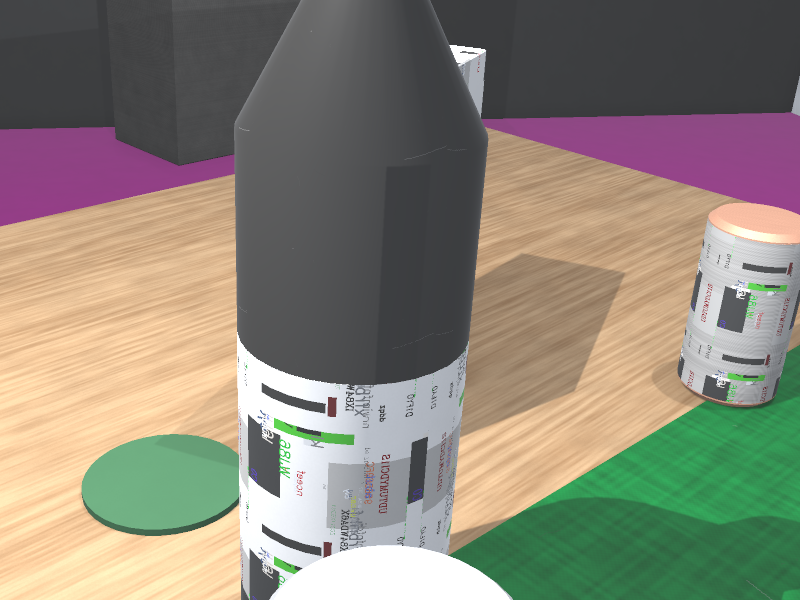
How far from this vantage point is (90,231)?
861 millimetres

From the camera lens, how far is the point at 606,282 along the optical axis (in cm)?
82.3

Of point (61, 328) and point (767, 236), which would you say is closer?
point (767, 236)

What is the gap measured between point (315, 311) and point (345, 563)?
0.09 meters

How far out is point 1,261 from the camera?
2.595ft

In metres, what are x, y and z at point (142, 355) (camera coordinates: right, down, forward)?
(-0.175, 0.038, 0.662)

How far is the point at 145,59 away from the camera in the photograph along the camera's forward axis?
3029 millimetres

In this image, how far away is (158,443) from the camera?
56.1 centimetres

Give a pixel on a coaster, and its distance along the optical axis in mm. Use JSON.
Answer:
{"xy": [162, 485], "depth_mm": 525}

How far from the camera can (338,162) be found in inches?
11.75

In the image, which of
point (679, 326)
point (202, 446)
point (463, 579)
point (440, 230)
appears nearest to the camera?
point (463, 579)

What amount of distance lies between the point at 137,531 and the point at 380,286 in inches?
9.76

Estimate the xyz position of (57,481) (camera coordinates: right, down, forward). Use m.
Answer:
(-0.186, 0.099, 0.529)

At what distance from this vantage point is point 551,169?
111.3 cm

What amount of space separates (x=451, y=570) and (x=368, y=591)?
0.078 ft

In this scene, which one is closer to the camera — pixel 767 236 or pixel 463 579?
pixel 463 579

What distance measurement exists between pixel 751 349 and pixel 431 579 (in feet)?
1.40

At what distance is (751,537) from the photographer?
517 millimetres
